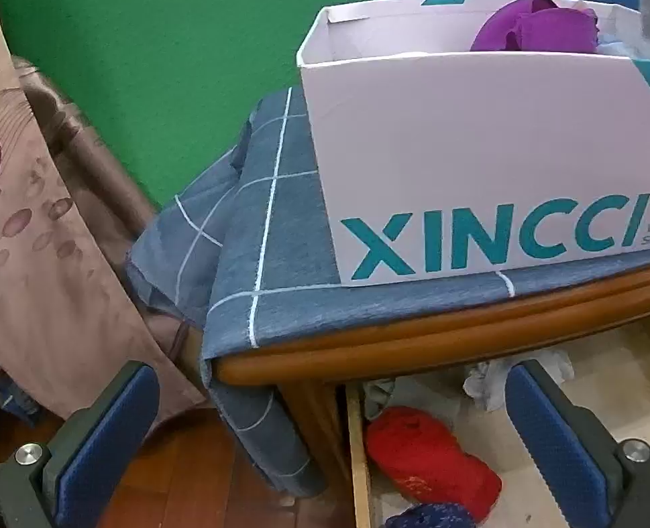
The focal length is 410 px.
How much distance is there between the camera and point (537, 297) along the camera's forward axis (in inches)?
7.44

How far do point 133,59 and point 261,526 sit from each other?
0.744 metres

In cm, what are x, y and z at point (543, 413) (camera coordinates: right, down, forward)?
(5.1, 3.6, 8.3)

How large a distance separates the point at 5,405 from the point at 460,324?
0.965 metres

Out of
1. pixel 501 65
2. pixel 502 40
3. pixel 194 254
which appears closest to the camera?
pixel 501 65

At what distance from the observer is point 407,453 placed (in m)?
0.280

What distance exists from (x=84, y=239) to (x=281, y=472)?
16.00 inches

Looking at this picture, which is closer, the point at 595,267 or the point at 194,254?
the point at 595,267

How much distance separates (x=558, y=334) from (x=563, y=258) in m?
0.041

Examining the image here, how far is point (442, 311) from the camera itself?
0.193 m

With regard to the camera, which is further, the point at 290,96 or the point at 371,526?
the point at 290,96

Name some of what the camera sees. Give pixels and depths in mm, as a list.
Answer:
- red garment (430, 459): 276 mm
- white shoebox (470, 164): 163 mm

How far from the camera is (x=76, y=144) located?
0.568 meters

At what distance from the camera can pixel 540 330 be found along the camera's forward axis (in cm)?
19.1

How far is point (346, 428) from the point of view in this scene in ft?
1.137

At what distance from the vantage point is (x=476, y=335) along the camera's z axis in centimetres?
19.4

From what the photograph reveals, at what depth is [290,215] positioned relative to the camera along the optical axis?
10.73 inches

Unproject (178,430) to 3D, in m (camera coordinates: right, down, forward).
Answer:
(-0.273, 0.312, 0.693)
